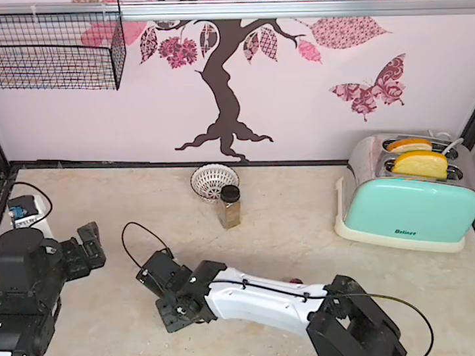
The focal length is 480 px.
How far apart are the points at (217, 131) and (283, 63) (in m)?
0.24
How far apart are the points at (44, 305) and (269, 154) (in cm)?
78.0
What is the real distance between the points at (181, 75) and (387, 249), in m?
0.60
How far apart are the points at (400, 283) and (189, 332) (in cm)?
45.7
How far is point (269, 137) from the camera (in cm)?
122.9
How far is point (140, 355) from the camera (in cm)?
91.3
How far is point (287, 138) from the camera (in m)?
1.23
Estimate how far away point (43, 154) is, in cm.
130.0
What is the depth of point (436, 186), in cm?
94.7
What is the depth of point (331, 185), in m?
1.17
